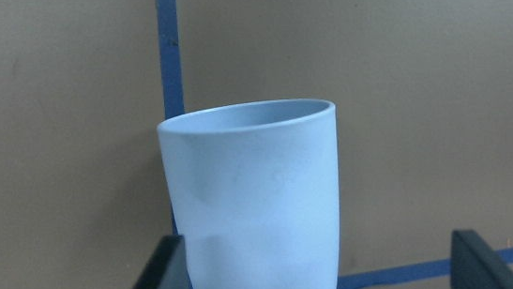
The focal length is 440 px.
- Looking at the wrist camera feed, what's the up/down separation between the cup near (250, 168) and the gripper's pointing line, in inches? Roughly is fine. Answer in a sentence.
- In the gripper's frame, the cup sits relative to its pointing line, up or down, at 1 inch up.
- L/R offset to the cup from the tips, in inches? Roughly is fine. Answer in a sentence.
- Relative to the jaws, the side-to-side position of the cup is 1 inch left.
